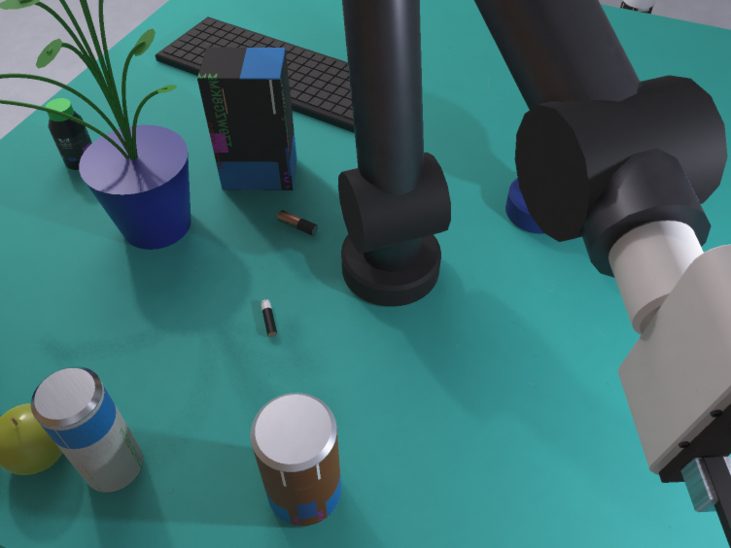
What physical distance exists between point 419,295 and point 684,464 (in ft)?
1.378

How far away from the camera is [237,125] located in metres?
0.778

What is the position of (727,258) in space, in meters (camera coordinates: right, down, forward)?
(0.158, -0.007, 0.293)

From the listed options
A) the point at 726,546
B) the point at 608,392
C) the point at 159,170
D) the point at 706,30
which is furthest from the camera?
the point at 706,30

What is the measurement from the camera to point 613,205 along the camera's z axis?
365 millimetres

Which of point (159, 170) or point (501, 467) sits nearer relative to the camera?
point (501, 467)

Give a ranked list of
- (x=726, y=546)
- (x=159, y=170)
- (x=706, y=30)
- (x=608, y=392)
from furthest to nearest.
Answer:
1. (x=706, y=30)
2. (x=159, y=170)
3. (x=608, y=392)
4. (x=726, y=546)

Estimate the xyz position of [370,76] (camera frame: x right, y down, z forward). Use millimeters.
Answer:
(5, -170, 577)

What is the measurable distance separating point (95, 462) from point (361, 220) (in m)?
0.314

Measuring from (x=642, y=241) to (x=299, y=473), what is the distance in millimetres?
292

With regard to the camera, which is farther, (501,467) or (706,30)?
(706,30)

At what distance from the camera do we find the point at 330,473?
527mm

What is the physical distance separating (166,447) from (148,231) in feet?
0.835

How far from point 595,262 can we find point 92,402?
378 millimetres

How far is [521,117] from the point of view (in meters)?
0.953

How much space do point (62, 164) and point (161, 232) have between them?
22.7 centimetres

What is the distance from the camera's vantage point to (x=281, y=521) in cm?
58.6

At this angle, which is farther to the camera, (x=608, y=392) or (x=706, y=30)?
(x=706, y=30)

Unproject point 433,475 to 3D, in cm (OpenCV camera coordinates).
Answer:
(6.2, 18.4, 61.2)

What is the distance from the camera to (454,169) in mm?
881

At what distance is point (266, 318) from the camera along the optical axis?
714 mm

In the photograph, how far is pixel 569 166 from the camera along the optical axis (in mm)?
385

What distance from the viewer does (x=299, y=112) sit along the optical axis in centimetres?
95.5
